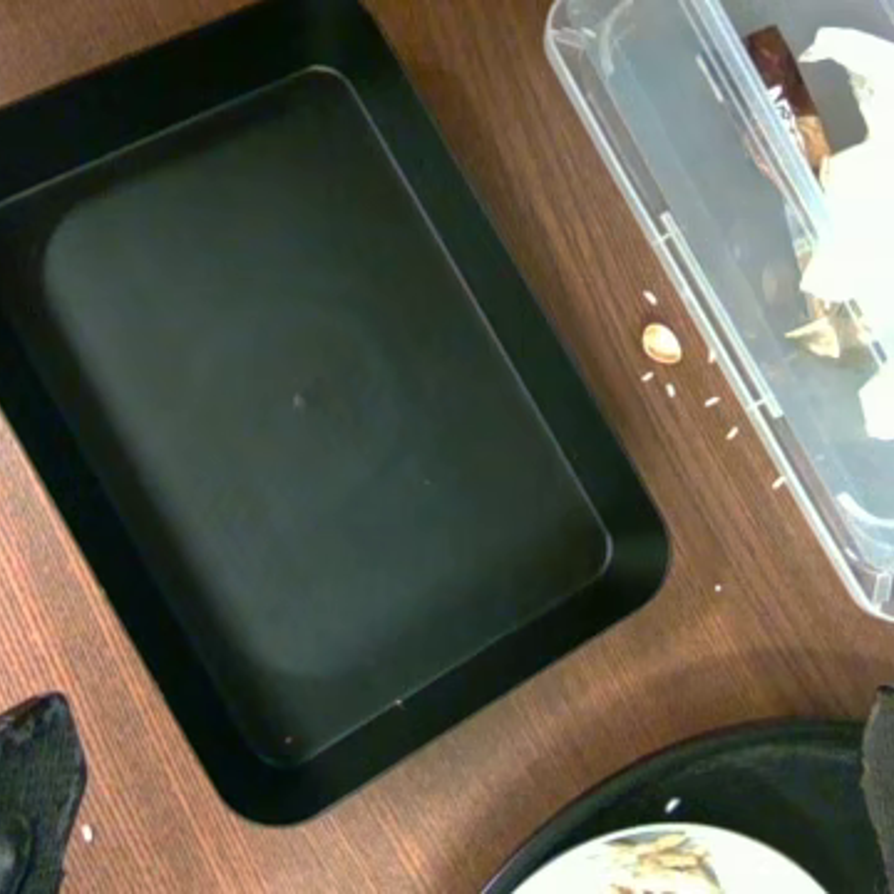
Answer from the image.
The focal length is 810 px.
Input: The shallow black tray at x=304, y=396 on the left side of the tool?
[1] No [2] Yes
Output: [2]
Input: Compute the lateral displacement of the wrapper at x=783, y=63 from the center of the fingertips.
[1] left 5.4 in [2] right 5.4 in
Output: [2]
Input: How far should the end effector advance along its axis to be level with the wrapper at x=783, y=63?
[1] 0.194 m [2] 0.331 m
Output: [2]
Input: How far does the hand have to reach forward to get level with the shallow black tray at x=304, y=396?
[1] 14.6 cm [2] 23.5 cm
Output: [2]
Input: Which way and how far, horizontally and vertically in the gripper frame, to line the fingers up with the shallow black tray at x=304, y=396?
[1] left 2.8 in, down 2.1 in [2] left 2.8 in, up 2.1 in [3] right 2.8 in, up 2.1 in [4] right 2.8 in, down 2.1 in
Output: [1]
